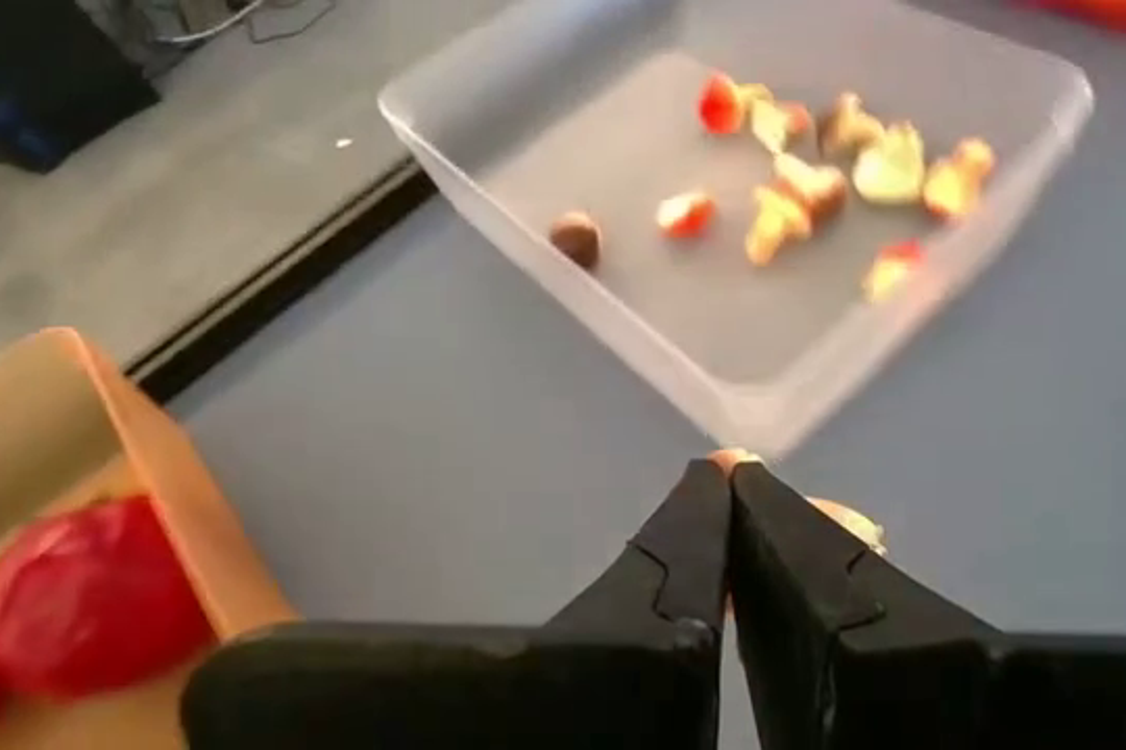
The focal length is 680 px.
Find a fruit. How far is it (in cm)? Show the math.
Location: (90, 621)
Endpoints: (42, 522), (122, 687)
Span in pixels = √((122 − 42)² + (687 − 522)²) = 183 px
Real span ≈ 6.1 cm
Distance = focal length × real span / span in pixels = 680 × 6.1 / 183 = 22.7 cm
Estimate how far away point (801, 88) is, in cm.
34.9
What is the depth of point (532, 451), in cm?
28.0
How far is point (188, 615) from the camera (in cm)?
22.9
